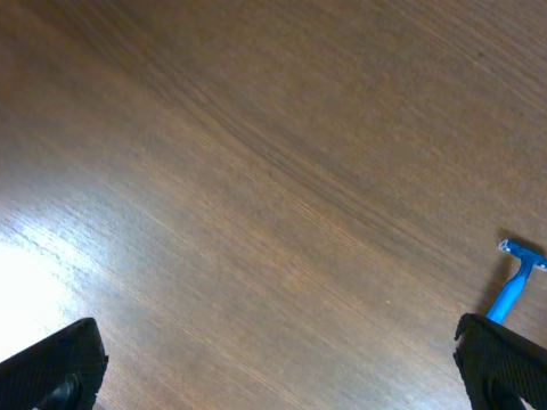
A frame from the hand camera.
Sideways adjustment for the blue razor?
right by 20.8 cm
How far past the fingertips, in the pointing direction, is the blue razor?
18.6 cm
